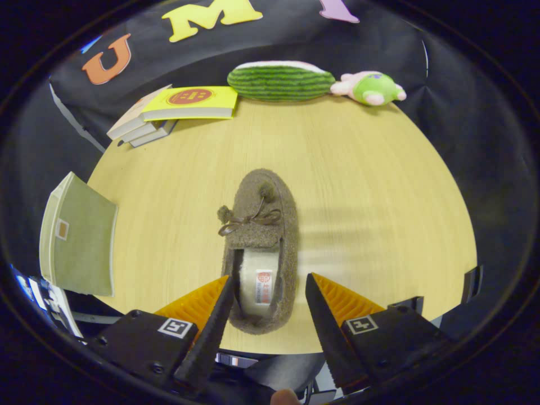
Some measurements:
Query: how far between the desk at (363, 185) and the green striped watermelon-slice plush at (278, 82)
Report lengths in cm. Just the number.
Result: 36.2
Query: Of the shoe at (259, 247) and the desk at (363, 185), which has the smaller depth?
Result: shoe
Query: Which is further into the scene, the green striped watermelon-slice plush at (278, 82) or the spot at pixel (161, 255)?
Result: green striped watermelon-slice plush at (278, 82)
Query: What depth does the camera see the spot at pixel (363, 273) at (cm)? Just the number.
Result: 20.4
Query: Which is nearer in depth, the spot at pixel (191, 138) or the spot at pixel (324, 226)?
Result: spot at pixel (324, 226)
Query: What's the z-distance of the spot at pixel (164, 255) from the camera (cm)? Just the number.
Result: 27.3
